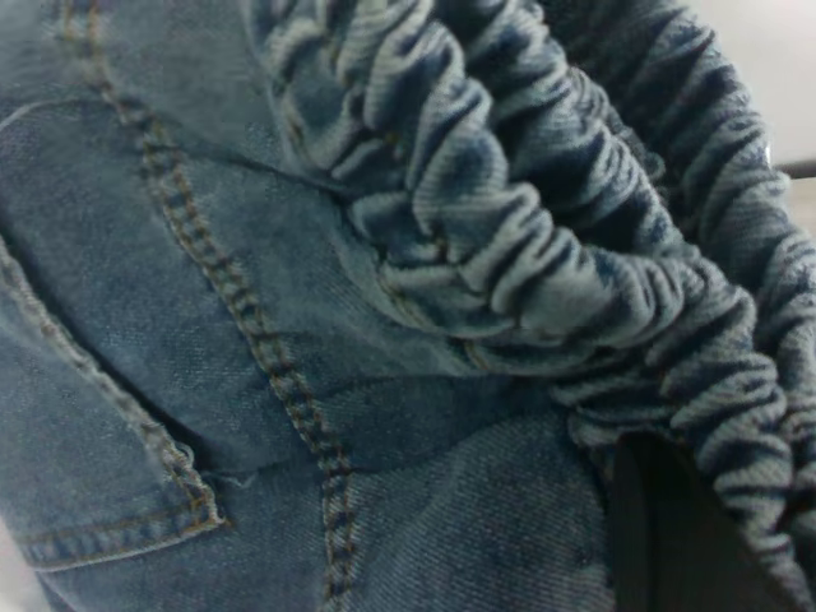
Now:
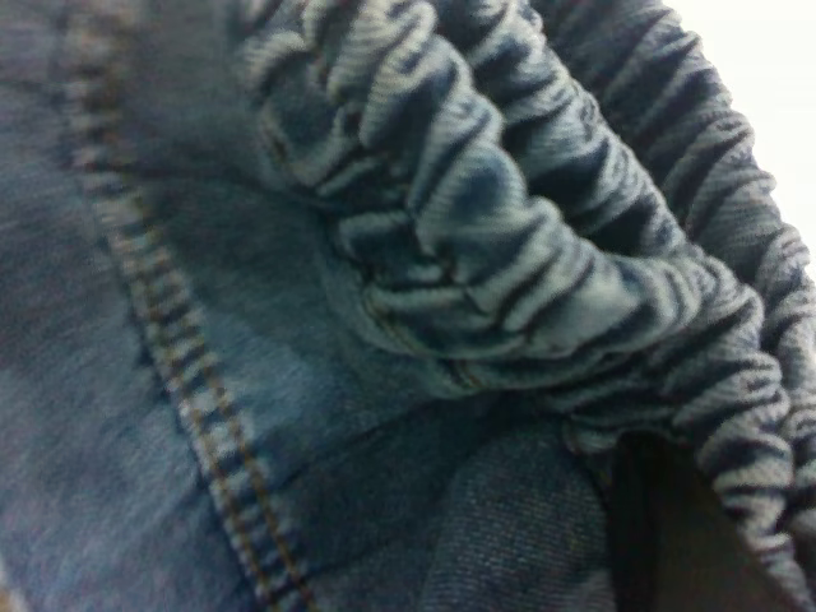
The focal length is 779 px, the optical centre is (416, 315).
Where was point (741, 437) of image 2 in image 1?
moved
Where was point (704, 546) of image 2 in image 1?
on the gripper
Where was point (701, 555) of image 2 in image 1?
on the gripper
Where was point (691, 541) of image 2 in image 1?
on the gripper
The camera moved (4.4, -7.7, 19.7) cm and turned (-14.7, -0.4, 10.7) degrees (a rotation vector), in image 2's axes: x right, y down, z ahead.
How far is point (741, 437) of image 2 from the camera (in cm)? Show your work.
Match in image 1: it moved, so can't triangulate
Depth ≈ 10.1 cm
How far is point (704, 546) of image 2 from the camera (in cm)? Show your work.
Match in image 1: it moves with the camera, so can't triangulate
Depth ≈ 9.3 cm
